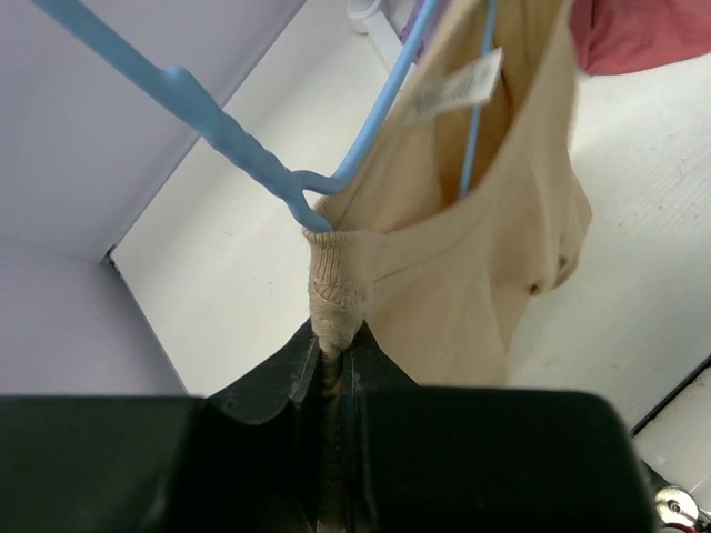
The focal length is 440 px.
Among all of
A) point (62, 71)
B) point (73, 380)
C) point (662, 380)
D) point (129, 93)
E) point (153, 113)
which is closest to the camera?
point (662, 380)

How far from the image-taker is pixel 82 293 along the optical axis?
2.226 feet

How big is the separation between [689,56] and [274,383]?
0.521 m

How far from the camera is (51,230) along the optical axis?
0.697 meters

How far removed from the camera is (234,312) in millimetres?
599

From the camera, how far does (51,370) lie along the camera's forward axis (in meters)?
0.518

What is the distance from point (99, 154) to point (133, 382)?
1.161 feet

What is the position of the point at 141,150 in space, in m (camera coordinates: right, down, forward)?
(-0.342, -0.202, 0.705)

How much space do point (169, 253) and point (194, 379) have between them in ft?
0.694

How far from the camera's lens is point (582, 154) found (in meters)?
0.436

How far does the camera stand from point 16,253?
64.5 centimetres

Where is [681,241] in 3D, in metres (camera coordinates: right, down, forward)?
(0.292, -0.029, 0.380)

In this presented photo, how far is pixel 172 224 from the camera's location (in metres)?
0.703

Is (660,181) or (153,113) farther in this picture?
(153,113)

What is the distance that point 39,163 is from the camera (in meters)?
0.623

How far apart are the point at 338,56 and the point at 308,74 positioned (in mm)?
53

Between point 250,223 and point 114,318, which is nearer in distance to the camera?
point 250,223

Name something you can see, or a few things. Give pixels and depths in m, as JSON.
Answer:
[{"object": "collar", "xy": [339, 267], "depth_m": 0.107}]
